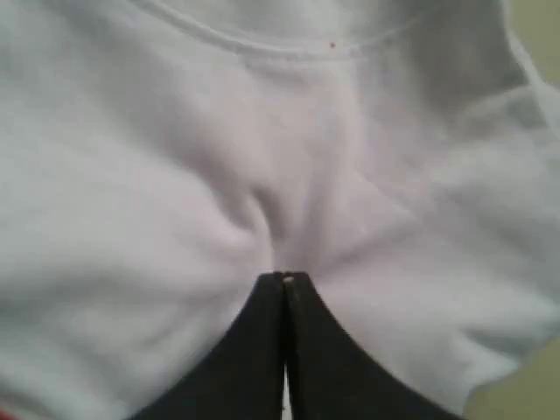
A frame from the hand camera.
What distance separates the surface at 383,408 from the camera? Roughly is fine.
6 cm.
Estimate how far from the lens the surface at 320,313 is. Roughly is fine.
9 cm.
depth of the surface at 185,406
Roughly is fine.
6 cm.
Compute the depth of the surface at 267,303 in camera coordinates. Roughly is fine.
10 cm.
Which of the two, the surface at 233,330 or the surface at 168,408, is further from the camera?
The surface at 233,330.
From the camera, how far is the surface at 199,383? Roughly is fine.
7 cm.
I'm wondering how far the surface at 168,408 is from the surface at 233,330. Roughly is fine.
3 cm.
